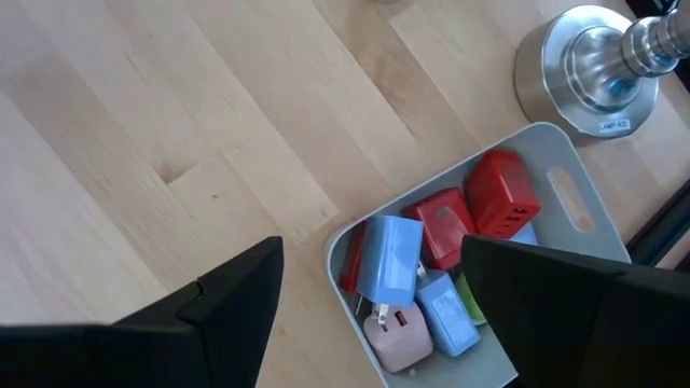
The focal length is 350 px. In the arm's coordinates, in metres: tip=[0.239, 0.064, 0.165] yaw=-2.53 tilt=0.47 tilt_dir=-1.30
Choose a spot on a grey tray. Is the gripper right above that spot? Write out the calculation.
Grey tray: at (561, 171)
Going straight down, the gripper lands at: (318, 232)
Gap right in the image ≈ 0.176 m
Gap up in the image ≈ 0.047 m
Image right, in the arm's axes = (cos(yaw), sin(yaw)) = (cos(-2.53), sin(-2.53)) = (-0.819, -0.574)
Image up, in the arm's axes = (-sin(yaw), cos(yaw)) = (0.574, -0.819)
Move = gap right × image right + gap up × image up = 0.176 × (-0.819, -0.574) + 0.047 × (0.574, -0.819) = (-0.117, -0.140) m
Target = tip + move = (0.239, 0.064) + (-0.117, -0.140) = (0.122, -0.076) m
Distance to move = √((-0.117)² + (-0.140)²) = 0.182 m
Lined up (within 0.02 m)? 0.182 ≥ 0.02, so no
